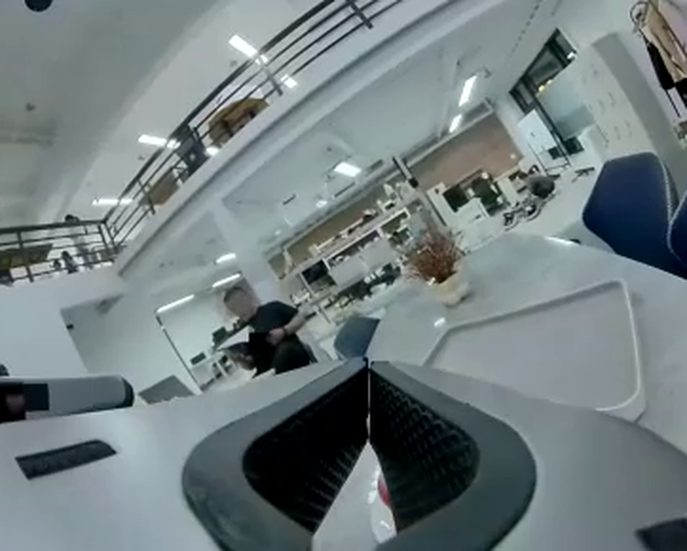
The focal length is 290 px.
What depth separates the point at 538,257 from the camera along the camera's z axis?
0.692m

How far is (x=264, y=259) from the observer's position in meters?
3.286

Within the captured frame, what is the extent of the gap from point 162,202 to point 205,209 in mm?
1048

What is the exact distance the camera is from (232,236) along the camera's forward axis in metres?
3.219

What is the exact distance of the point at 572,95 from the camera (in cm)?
323.5

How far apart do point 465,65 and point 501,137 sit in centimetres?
191.0

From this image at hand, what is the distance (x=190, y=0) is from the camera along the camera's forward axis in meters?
2.497

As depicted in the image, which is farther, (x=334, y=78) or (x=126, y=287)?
(x=126, y=287)

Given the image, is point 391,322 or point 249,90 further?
point 249,90

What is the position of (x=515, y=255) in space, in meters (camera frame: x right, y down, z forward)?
(0.541, -0.048, 0.815)

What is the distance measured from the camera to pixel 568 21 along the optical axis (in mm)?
2186

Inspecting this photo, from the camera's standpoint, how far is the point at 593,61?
2.028 meters

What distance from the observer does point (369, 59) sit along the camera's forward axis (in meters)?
2.294

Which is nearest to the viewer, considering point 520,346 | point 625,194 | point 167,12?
point 520,346

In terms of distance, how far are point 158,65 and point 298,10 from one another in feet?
7.594

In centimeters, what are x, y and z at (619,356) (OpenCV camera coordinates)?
(33.7, 11.8, 26.8)

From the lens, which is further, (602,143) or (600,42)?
(602,143)

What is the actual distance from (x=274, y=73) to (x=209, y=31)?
6.390 ft

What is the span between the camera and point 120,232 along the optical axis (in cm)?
409.7

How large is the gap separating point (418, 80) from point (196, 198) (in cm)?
327.4

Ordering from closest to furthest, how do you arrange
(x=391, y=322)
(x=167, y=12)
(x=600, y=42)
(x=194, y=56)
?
(x=391, y=322)
(x=600, y=42)
(x=167, y=12)
(x=194, y=56)

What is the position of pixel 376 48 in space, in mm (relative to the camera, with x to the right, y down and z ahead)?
(293, -2188, 2225)

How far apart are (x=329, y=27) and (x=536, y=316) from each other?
11.549 ft
